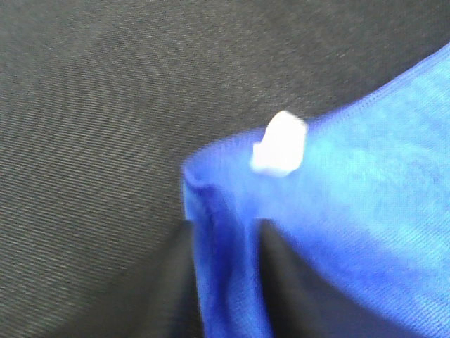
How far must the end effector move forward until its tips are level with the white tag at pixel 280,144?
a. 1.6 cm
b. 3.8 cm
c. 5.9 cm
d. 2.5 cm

c

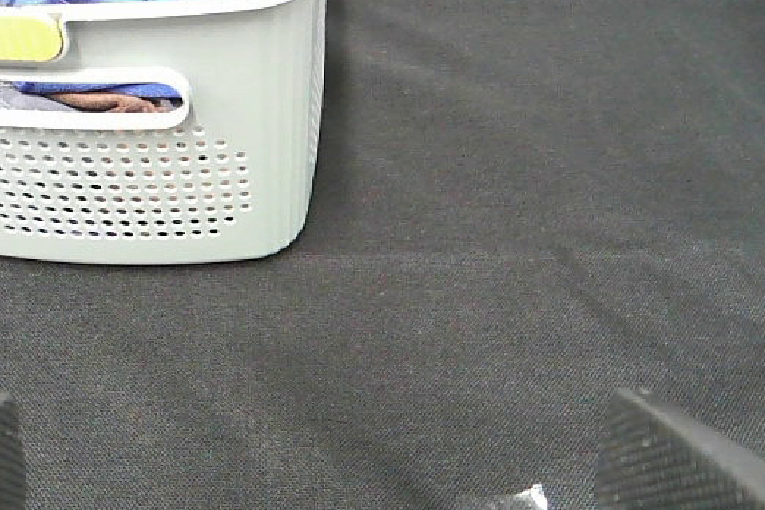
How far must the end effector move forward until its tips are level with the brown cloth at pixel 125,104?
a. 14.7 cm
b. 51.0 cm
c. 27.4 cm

c

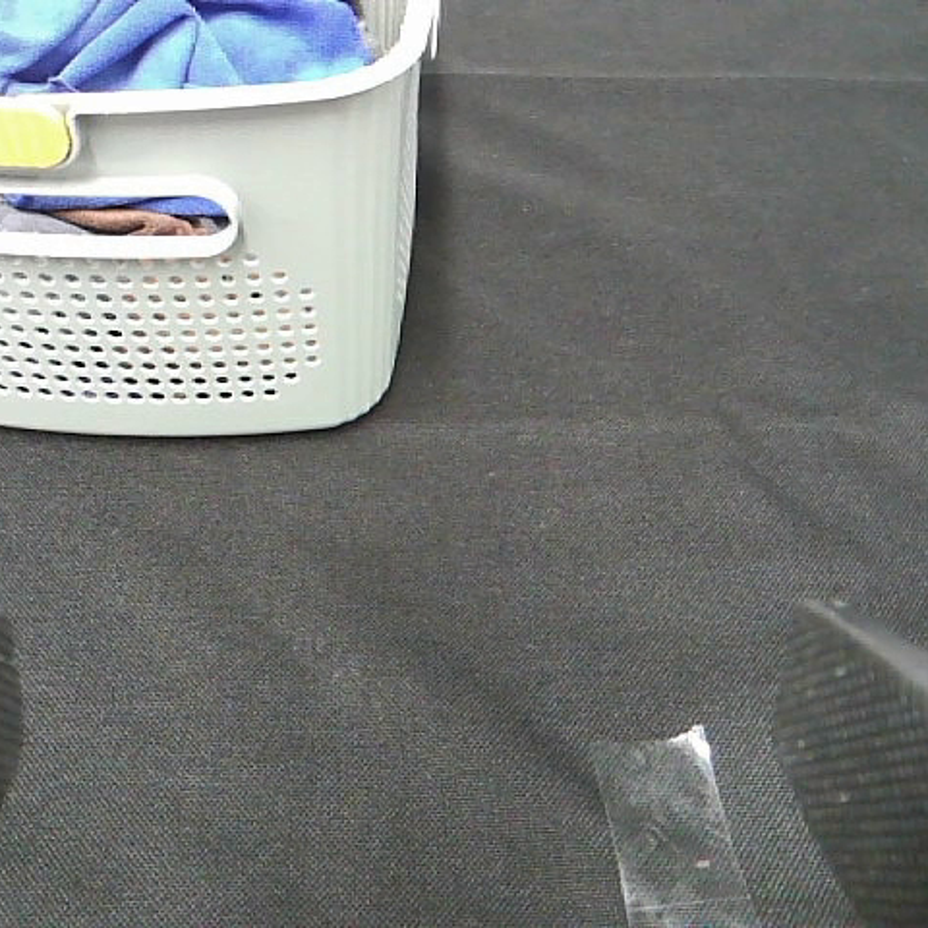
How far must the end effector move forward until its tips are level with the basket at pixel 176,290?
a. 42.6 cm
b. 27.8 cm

b

